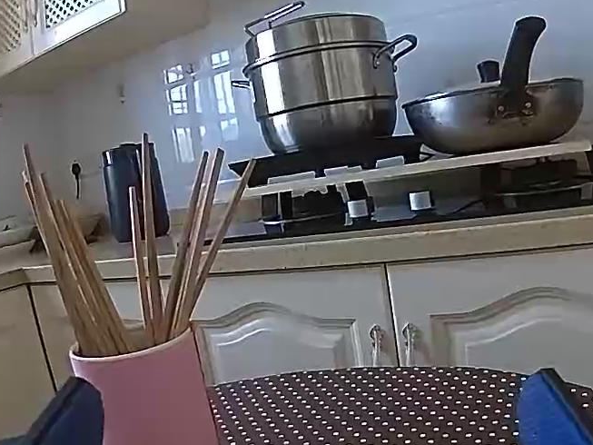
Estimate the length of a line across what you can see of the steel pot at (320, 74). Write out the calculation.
Physical size ≈ 25.4 cm
Opposite edges: (304, 149), (336, 15)
Size in pixels = √((336 − 304)² + (149 − 15)²) = 138 px
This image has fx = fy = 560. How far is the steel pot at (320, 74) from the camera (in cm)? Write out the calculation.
Distance from the camera = focal length × physical size ÷ size in pixels = 560 × 25.4 ÷ 138 = 103.1 cm
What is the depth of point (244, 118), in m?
1.505
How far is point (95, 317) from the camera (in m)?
0.365
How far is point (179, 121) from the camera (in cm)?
160.3
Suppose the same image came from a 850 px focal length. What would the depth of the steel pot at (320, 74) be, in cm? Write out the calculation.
Distance from the camera = focal length × physical size ÷ size in pixels = 850 × 25.4 ÷ 138 = 156.4 cm
